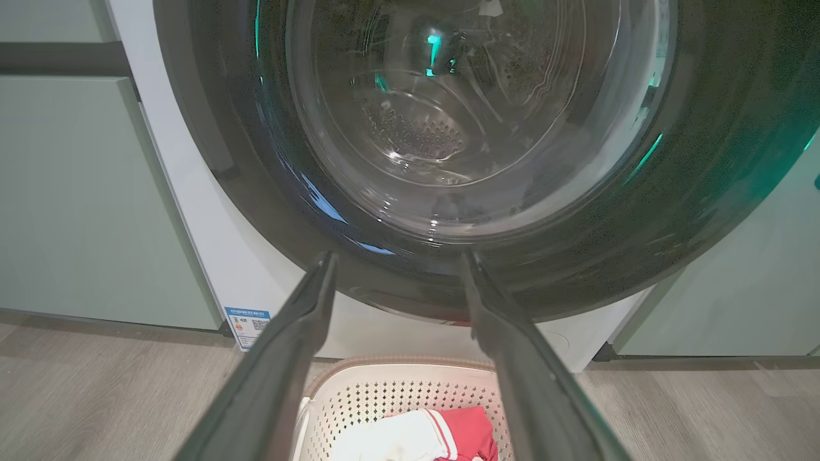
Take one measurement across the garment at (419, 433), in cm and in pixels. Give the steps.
Actual size ~ 21.4 cm
Opposite edges: (342, 433), (492, 433)
Size in the image = 492 - 342 = 150 px
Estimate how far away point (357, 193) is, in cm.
35.6
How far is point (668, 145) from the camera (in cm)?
27.5
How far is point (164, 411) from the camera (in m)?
0.492
